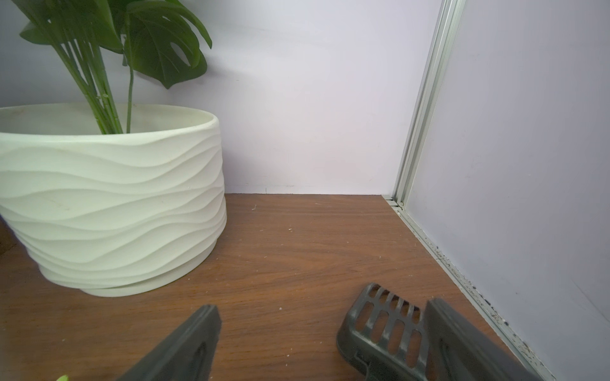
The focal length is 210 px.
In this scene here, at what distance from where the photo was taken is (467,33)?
0.371 metres

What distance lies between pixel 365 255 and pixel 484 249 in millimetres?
184

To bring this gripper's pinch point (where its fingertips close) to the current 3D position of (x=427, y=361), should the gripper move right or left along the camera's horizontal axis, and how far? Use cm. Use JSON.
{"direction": "right", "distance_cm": 9.4}

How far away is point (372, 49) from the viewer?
41.2 cm

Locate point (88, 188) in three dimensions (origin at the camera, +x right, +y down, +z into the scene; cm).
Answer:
(-18.8, -0.2, 17.8)

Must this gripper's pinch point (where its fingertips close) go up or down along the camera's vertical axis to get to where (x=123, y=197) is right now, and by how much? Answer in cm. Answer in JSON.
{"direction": "up", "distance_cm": 4.5}

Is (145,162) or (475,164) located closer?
(145,162)

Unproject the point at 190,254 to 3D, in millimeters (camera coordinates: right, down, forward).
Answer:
(-149, 72, 260)

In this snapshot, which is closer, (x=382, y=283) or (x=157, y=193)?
(x=157, y=193)

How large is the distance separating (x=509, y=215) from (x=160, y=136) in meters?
0.434

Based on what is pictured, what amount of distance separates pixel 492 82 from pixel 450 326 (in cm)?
39.3

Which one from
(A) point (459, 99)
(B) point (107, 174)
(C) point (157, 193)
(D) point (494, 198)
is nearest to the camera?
(B) point (107, 174)

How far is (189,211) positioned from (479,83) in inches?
18.26

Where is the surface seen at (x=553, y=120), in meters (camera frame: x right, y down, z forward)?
(0.287, -0.080, 0.253)

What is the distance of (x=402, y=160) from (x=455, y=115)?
0.464 feet

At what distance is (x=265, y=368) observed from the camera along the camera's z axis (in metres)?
0.193

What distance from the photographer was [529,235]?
0.273 metres

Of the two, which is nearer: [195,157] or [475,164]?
[195,157]

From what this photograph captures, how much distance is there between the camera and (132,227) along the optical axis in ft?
0.675

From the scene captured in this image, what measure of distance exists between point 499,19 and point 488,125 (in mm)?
147

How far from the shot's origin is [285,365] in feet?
0.642

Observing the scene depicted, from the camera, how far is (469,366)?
6.7 centimetres

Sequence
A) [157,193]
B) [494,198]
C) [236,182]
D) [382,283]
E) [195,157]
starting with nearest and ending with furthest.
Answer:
[157,193]
[195,157]
[382,283]
[494,198]
[236,182]

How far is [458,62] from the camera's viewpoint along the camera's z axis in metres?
0.390

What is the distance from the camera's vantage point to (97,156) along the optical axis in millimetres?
173

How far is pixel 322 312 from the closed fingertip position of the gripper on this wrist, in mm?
167

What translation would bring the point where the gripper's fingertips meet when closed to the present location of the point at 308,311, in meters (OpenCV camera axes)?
(-0.006, 0.077, 0.147)
